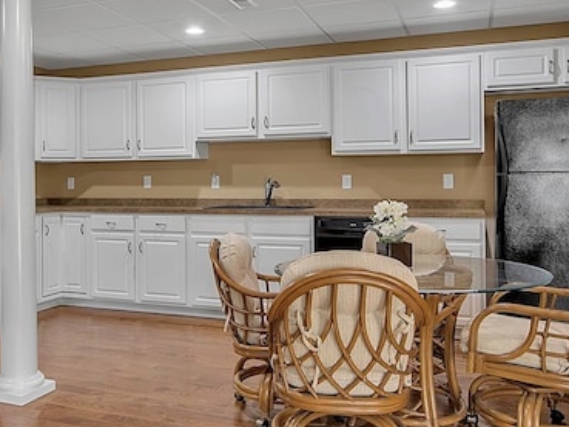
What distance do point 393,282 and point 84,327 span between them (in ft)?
11.8

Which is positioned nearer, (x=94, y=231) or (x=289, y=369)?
(x=289, y=369)

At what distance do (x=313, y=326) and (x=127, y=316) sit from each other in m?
3.58

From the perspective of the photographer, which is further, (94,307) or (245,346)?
(94,307)

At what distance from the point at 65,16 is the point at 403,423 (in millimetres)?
3557

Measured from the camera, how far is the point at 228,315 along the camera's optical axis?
307 cm

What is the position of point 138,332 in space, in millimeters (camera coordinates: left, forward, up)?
(1158, 4954, -935)

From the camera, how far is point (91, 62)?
6.14 metres

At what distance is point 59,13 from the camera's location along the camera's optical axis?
435 centimetres

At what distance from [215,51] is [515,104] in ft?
8.79

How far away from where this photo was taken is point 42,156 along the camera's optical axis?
236 inches

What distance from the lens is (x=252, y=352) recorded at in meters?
3.01

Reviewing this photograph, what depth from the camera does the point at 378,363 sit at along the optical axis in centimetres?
230

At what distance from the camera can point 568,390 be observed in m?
2.67

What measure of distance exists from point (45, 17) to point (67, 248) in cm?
227

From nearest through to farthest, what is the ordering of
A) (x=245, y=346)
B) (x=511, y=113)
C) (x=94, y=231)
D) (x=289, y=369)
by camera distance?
(x=289, y=369)
(x=245, y=346)
(x=511, y=113)
(x=94, y=231)

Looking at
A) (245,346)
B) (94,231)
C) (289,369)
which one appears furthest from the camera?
(94,231)

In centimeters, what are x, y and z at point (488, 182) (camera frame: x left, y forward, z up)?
(-166, 538, 26)

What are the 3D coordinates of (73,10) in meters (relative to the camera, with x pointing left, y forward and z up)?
(1.49, 4.29, 1.44)

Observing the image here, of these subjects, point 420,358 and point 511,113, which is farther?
point 511,113

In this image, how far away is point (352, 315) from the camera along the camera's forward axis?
2.28 metres

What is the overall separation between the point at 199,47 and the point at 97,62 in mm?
1242

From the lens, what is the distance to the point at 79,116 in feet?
20.0
